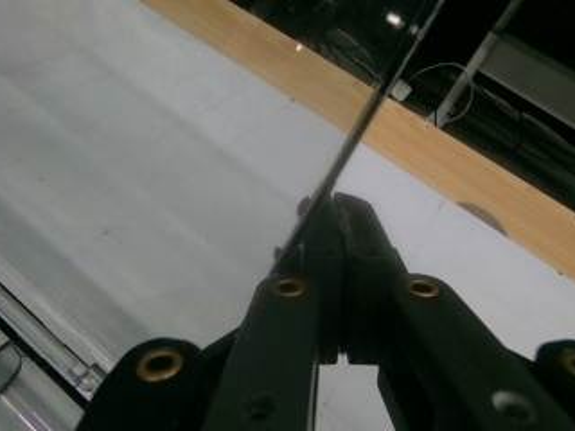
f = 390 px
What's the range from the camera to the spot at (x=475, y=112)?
approx. 62.7 inches

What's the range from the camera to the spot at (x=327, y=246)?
approx. 3.4 inches

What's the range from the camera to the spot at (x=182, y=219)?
approx. 7.5 inches

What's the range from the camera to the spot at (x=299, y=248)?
approx. 3.5 inches

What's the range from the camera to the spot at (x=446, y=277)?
approx. 8.1 inches

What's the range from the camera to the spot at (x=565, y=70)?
approx. 46.9 inches

